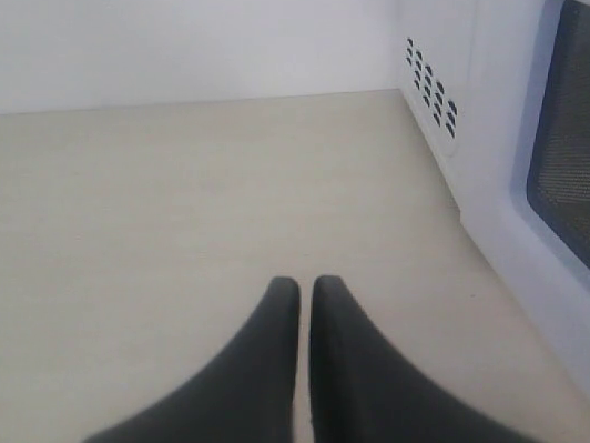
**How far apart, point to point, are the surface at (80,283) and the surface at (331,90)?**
~37.0 centimeters

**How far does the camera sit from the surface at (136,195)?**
Around 50.0 centimeters.

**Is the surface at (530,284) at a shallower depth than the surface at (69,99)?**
yep

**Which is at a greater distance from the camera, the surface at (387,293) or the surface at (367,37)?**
I'd go with the surface at (367,37).

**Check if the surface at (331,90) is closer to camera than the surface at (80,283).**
nope

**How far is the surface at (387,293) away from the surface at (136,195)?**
Roughly 25.1 centimeters in a straight line.

